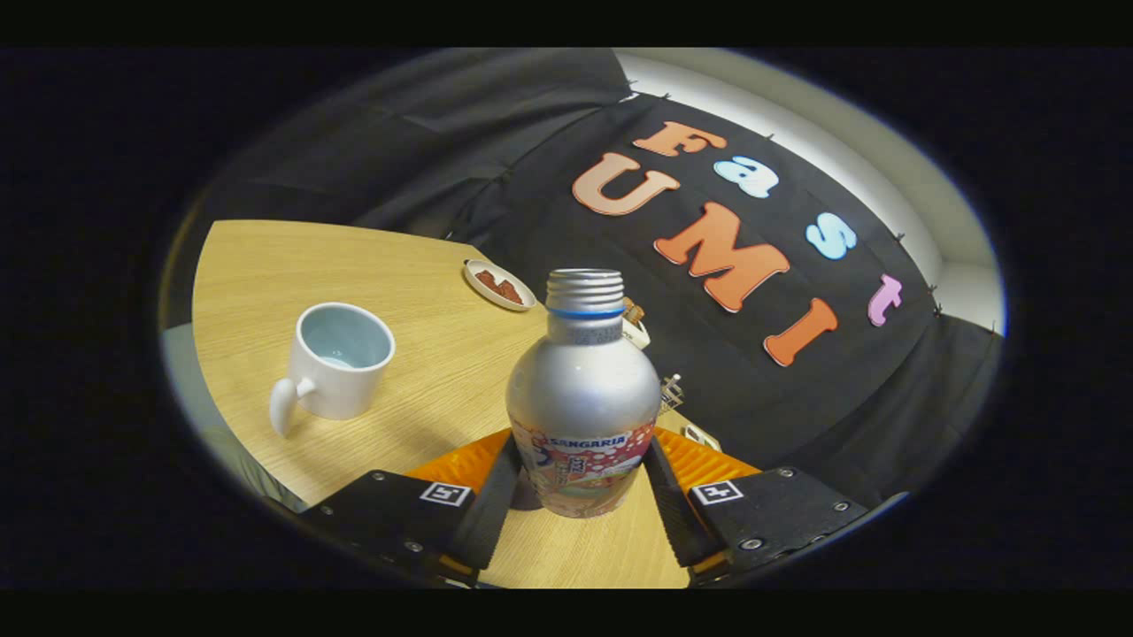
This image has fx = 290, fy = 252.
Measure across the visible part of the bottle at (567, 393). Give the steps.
Actual size ≈ 6.3 cm
Edges: (506, 393), (659, 393)
Apparent size = 659 - 506 = 153 px
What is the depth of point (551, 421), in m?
0.100
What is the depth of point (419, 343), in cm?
35.5
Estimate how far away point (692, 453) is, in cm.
10.9
